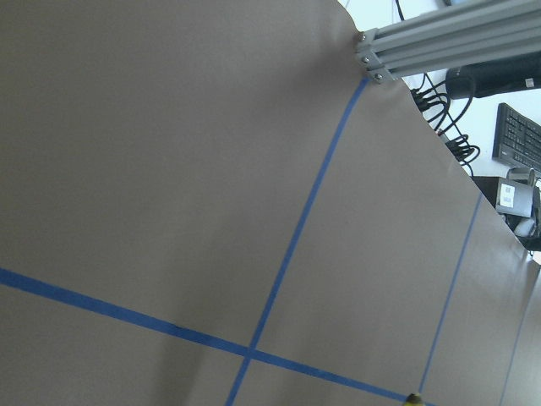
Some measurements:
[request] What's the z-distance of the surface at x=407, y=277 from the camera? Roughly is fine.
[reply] Its depth is about 0.58 metres.
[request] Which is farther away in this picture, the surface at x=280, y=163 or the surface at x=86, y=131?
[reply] The surface at x=280, y=163 lies farther out.
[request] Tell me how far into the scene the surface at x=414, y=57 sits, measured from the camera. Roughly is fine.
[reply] 0.44 metres or so.
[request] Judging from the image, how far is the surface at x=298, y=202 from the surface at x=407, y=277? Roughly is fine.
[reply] Around 0.25 metres, point to point.
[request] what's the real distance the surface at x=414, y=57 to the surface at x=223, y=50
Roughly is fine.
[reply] They're about 0.22 metres apart.
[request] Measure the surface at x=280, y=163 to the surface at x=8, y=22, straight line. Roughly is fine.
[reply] About 0.25 metres apart.
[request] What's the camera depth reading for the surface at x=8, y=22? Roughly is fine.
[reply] About 0.26 metres from the camera.
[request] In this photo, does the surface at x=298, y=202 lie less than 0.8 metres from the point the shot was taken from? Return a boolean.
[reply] True
